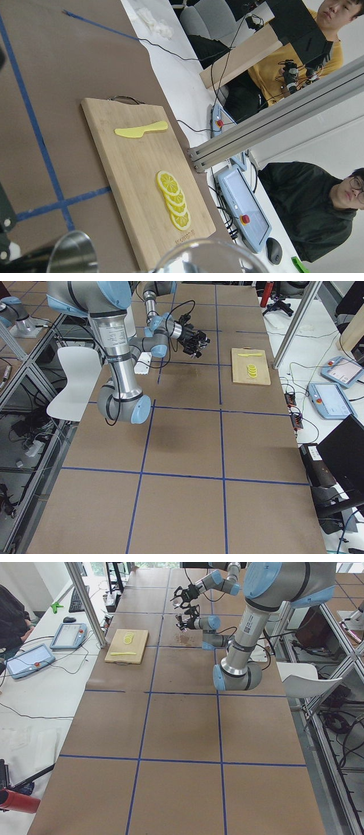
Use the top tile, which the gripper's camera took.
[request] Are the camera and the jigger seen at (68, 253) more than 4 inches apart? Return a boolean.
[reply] True
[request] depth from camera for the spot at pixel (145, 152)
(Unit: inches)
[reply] 21.6 inches.
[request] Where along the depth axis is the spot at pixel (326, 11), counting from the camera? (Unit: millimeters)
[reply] 1322 millimeters.
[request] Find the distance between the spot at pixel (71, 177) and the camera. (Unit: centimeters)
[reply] 41.2 centimeters.
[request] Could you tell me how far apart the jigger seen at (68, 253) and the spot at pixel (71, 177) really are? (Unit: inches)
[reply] 10.5 inches.
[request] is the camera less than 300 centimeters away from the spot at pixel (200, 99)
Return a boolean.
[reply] True
